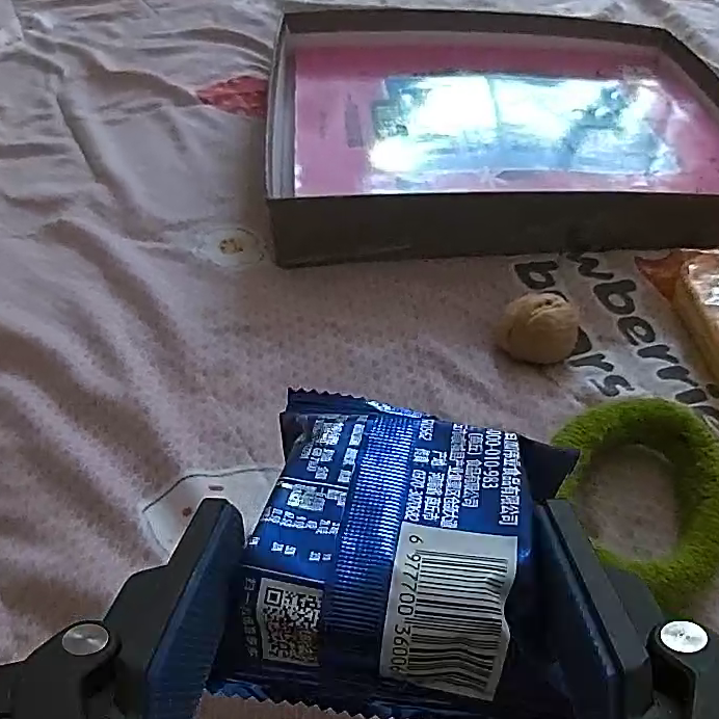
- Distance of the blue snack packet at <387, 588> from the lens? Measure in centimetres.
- about 10.3 cm
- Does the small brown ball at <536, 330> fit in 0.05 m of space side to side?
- yes
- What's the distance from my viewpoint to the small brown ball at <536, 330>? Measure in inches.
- about 9.7 in
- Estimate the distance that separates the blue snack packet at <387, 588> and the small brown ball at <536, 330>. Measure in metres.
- about 0.161 m
